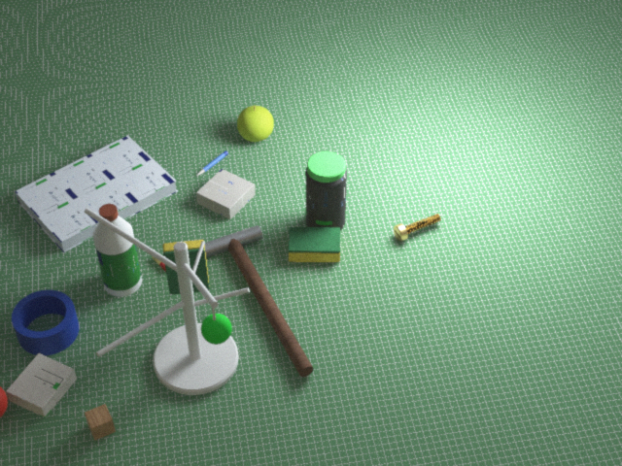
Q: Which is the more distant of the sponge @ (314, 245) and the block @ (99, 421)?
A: the sponge
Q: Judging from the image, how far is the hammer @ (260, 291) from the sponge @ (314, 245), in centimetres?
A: roughly 14 centimetres
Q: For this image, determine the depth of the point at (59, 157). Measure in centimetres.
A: roughly 201 centimetres
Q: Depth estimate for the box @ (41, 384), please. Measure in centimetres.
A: roughly 161 centimetres
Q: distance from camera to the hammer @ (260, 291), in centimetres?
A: roughly 174 centimetres
